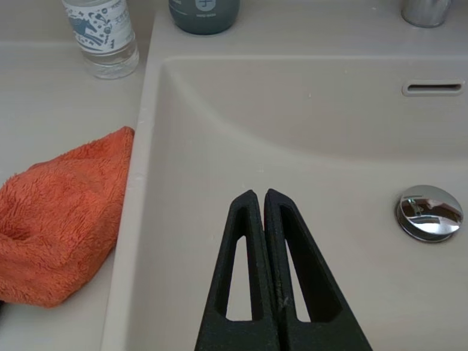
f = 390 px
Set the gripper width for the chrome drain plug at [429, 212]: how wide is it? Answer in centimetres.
6.7 centimetres
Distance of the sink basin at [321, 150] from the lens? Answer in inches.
18.8 inches
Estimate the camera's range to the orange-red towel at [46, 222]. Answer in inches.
13.8 inches
